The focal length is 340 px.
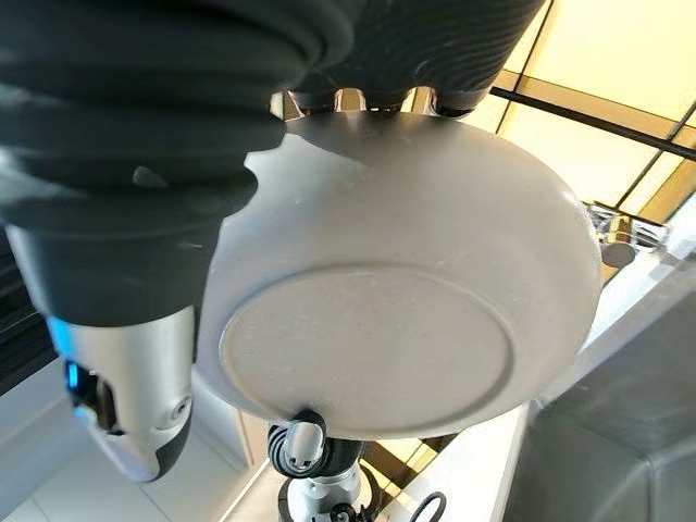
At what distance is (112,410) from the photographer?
70 mm

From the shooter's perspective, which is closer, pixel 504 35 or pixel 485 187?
pixel 504 35

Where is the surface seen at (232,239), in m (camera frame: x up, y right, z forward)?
(0.013, -0.034, 0.116)

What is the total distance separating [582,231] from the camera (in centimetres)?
12.5

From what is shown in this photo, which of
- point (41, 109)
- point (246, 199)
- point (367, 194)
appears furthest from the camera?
point (367, 194)

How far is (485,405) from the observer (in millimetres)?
176

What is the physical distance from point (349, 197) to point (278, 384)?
0.116 m

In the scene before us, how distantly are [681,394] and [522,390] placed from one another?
451 mm

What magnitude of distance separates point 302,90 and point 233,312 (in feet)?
0.278

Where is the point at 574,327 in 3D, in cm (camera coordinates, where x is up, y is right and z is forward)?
(-2.0, 9.8, 13.8)

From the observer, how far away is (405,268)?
110 millimetres

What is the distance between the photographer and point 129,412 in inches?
2.83

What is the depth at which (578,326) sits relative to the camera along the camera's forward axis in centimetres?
13.8

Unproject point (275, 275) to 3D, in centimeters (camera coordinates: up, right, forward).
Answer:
(0.1, -2.0, 12.0)

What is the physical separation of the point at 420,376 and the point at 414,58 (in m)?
0.137

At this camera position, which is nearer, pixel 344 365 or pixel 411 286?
pixel 411 286

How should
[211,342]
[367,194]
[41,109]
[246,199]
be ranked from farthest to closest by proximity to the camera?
[211,342] > [367,194] > [246,199] > [41,109]

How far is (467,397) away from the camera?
0.176m

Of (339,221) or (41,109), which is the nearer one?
(41,109)

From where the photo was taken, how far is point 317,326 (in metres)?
0.146

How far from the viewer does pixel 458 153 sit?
10.8 cm

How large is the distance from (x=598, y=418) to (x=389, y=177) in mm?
598

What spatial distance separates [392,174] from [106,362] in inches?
3.46
